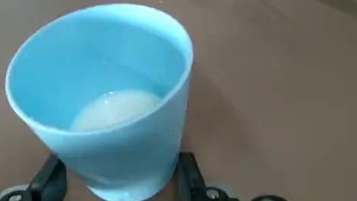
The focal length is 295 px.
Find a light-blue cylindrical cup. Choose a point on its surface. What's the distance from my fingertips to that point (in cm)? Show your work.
Where the fingertips would meet: pixel (124, 162), depth ~ 15.6 cm
Light-blue cylindrical cup: pixel (106, 94), depth ~ 17.8 cm
Forward = object depth - fingertip depth = 17.8 - 15.6 = 2.2 cm
Right of the fingertips ~ -1.2 cm
Down from the fingertips ~ -3.3 cm
Straight-line distance = sqrt(forward**2 + right**2 + down**2) = sqrt(2.2**2 + (-1.2)**2 + (-3.3)**2) = 4.1 cm
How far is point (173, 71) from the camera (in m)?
0.149
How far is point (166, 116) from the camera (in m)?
0.108
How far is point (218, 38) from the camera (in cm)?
24.7
